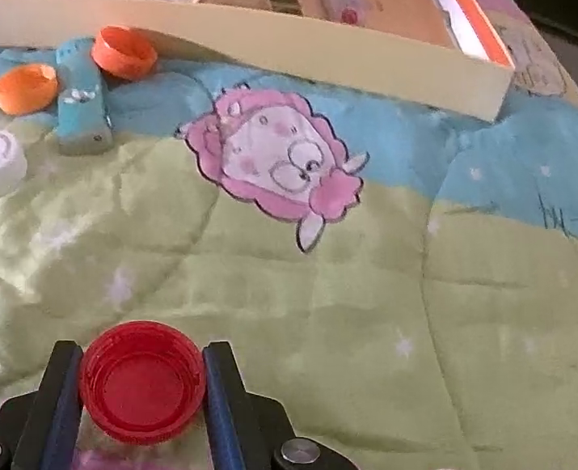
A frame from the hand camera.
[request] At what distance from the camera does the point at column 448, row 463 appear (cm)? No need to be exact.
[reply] about 13 centimeters
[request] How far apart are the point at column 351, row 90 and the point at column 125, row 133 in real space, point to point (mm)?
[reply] about 113 millimeters
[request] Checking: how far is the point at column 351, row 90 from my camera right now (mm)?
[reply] about 241 millimeters
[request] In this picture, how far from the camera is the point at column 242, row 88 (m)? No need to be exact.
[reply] about 0.23 meters
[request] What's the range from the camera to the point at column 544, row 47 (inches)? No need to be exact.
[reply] about 14 inches
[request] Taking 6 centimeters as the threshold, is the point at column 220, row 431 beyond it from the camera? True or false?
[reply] true
